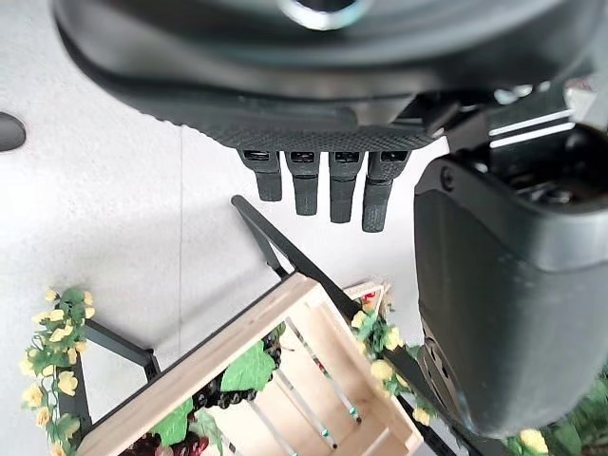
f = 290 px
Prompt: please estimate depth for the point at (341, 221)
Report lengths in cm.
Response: Somewhere near 18.9 cm.

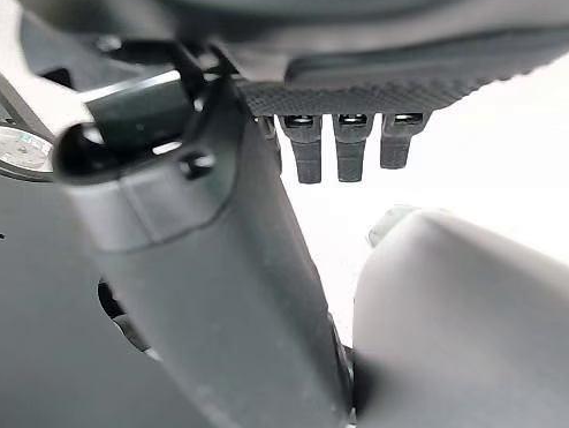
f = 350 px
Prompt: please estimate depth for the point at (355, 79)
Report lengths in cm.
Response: Somewhere near 6.2 cm.

